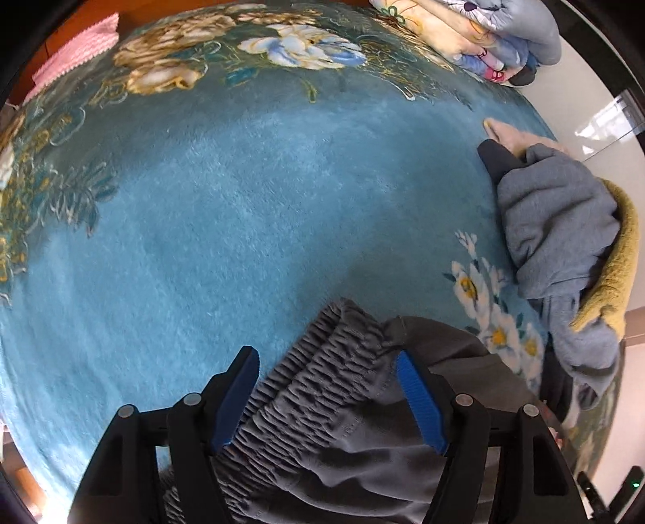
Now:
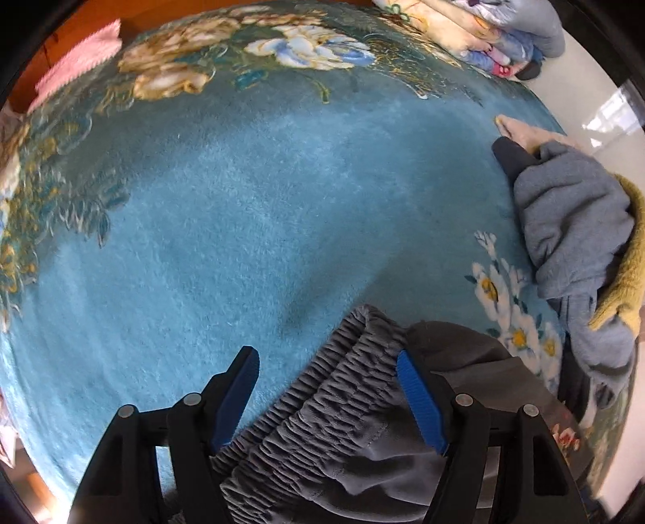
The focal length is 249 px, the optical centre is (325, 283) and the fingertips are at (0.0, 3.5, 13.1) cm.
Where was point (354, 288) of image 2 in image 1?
[331, 283]
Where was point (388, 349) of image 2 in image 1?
[364, 342]
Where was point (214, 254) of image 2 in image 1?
[197, 247]
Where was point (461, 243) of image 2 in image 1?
[441, 242]
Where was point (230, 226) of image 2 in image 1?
[213, 220]
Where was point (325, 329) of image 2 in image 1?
[301, 320]
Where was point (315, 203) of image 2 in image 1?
[295, 199]
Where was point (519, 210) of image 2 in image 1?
[501, 211]
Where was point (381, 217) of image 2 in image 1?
[360, 213]
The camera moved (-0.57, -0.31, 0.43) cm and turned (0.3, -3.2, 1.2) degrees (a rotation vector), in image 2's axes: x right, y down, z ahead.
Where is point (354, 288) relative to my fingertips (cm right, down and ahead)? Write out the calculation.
Match in image 1: (331, 283)
Lens distortion: small
Corrected for the turn = (331, 283) rotated by (-0.3, 3.2, -1.2) degrees = (345, 284)
Parallax in x = 345 − 354 = -9 px, too small to triangulate
Depth ≈ 15.7 cm
Right of the camera = (x − centre x) × depth / focal length = (354 − 325) × 15.7 / 249 = 1.8 cm
Down from the camera = (y − centre y) × depth / focal length = (288 − 283) × 15.7 / 249 = 0.3 cm
From the fingertips = (right, down, depth) − fingertips = (1.8, 0.3, 15.7) − (0.0, 3.5, 13.1) = (1.8, -3.2, 2.6) cm
Is that point where the fingertips would close? no
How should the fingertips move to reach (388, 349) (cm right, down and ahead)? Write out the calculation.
Match in image 1: (364, 342)
Lens distortion: too large to triangulate
Depth ≈ 12.4 cm
Right of the camera ≈ 3.3 cm
Down from the camera ≈ 3.5 cm
From the fingertips = (right, down, depth) − fingertips = (3.3, 3.5, 12.4) − (0.0, 3.5, 13.1) = (3.3, 0.0, -0.7) cm
Is that point where the fingertips would close? maybe
